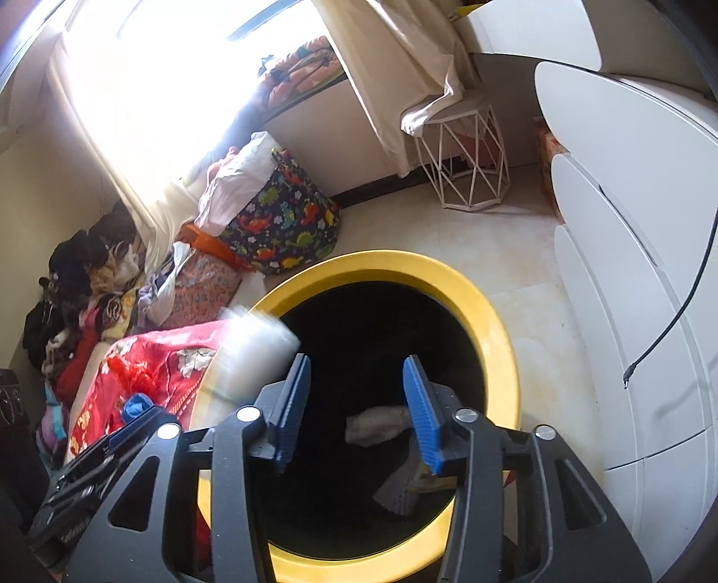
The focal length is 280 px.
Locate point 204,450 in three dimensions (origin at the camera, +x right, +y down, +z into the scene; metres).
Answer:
(-0.045, 0.047, 0.063)

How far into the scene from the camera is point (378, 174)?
4.197ft

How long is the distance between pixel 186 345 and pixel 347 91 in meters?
1.162

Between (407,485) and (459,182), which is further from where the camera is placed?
(459,182)

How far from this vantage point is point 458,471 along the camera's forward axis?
2.52 inches

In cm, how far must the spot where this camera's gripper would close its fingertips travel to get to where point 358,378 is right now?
21.2

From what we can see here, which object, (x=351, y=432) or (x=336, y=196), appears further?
(x=336, y=196)

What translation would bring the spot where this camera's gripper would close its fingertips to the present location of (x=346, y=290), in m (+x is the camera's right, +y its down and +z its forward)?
(-0.011, -0.039, 0.130)

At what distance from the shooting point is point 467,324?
0.531ft

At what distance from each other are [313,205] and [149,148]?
1240 mm

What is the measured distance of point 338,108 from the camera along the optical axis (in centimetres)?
102.8

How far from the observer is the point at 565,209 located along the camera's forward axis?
0.454 metres

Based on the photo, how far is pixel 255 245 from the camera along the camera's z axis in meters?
1.147

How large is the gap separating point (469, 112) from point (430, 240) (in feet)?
1.643

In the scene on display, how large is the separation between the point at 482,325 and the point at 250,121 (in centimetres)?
139.5

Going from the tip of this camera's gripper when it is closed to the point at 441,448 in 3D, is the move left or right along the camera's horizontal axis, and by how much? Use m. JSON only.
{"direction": "right", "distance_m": 0.024}

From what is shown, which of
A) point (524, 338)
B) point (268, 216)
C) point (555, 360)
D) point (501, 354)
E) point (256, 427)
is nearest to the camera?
point (256, 427)

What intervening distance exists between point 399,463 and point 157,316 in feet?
4.634

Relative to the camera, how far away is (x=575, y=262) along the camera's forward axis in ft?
1.524

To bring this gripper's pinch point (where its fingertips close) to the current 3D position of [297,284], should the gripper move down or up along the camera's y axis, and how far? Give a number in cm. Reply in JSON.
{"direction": "up", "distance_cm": 4.6}

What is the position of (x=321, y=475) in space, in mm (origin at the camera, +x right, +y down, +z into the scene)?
(-46, 229, 292)

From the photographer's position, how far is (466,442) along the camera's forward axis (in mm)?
69

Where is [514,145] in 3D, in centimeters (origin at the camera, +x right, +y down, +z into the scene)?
(67.5, -63.7, 90.9)

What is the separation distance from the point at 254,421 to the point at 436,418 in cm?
5.6

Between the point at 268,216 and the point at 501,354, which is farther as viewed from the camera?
the point at 268,216

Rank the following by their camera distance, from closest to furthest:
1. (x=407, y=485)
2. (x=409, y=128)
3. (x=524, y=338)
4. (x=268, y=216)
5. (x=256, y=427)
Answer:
(x=256, y=427) < (x=407, y=485) < (x=524, y=338) < (x=409, y=128) < (x=268, y=216)

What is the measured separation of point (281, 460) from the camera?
0.066 metres
